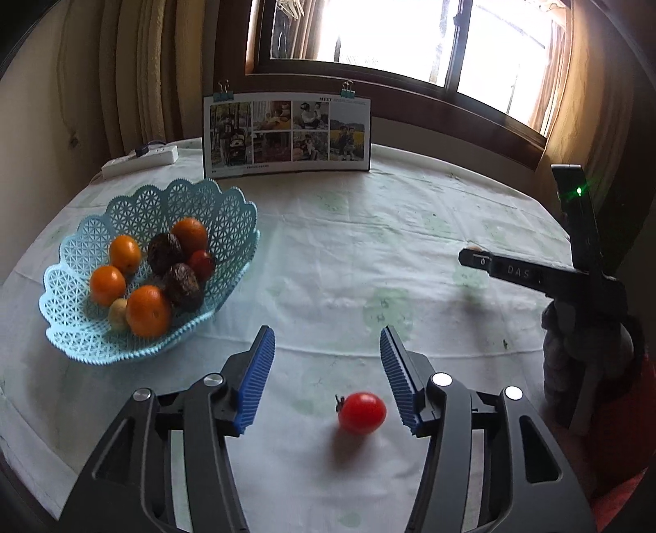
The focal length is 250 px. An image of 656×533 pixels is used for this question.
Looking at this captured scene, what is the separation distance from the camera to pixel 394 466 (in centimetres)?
12.0

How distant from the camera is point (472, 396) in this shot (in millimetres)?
68

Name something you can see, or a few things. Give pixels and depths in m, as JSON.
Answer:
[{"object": "white cloth-covered table", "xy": [369, 254], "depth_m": 0.265}, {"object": "light-blue lattice plastic basket", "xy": [222, 205], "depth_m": 0.233}, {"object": "small red cherry tomato", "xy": [362, 412], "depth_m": 0.120}]

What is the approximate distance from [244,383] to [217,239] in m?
0.186

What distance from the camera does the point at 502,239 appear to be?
34.1 cm

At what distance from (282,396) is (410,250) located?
210 mm

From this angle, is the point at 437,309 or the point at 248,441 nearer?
the point at 248,441

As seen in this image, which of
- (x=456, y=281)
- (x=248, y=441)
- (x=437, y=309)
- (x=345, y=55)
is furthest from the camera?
(x=345, y=55)

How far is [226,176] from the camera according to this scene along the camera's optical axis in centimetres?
36.6

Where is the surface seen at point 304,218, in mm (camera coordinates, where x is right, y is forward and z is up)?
(-25, 300, 60)

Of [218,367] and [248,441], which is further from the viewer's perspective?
[218,367]

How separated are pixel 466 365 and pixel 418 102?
2.650 ft

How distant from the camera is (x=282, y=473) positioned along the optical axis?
11.3 cm

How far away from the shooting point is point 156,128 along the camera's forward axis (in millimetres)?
551

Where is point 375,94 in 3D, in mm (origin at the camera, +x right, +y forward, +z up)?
(159, 654, 553)

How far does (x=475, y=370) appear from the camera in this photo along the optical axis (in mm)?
175

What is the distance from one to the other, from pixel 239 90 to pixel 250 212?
28.76 inches

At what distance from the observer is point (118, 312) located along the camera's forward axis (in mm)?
143
